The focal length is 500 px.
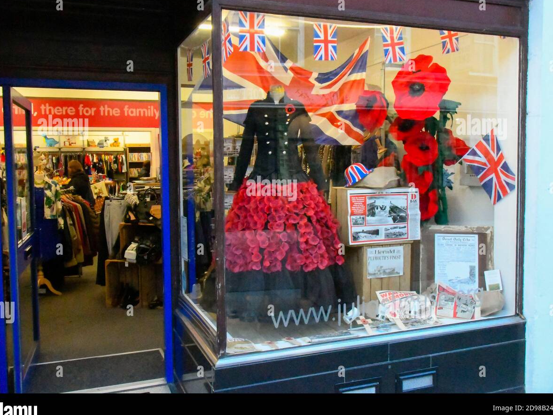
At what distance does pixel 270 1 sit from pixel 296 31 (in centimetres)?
44

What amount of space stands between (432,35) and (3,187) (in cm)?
336

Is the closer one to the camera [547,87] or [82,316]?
[547,87]

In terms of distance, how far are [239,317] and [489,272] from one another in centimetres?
168

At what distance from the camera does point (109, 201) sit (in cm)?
574

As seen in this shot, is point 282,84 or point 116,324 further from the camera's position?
point 116,324

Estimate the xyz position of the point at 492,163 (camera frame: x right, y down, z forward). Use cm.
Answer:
(143, -29, 335)

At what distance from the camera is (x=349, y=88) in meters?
3.48

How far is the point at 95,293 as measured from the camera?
18.9ft

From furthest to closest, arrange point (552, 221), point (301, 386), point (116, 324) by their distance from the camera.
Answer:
point (116, 324), point (552, 221), point (301, 386)

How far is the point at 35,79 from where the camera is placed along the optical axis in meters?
3.02

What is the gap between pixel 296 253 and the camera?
3187 millimetres

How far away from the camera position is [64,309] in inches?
202

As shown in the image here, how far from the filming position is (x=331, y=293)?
3.23 meters

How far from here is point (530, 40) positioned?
3.15 metres

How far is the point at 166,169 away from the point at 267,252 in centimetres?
91

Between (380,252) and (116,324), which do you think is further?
(116,324)

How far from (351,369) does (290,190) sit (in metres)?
1.16

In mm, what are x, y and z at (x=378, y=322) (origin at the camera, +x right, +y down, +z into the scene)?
(625, 706, 3092)

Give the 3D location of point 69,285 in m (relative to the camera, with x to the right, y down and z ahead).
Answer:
(-2.56, 0.96, 6.20)

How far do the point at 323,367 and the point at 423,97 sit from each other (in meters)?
1.95

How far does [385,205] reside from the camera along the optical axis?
11.1 ft

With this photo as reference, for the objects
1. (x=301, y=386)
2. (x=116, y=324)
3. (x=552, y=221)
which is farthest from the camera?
(x=116, y=324)
